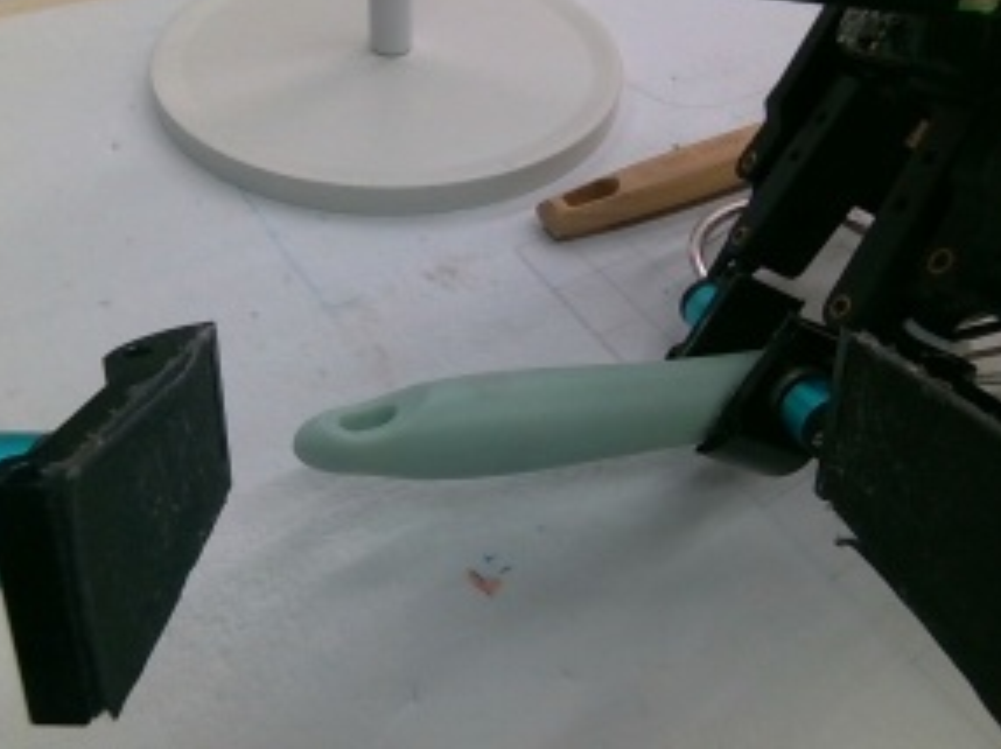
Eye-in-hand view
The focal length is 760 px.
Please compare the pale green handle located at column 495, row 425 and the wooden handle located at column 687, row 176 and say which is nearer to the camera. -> The pale green handle, I think.
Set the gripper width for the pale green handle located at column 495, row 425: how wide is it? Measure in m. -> It measures about 0.023 metres.
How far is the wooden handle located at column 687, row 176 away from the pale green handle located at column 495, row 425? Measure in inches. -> Close to 6.0 inches.
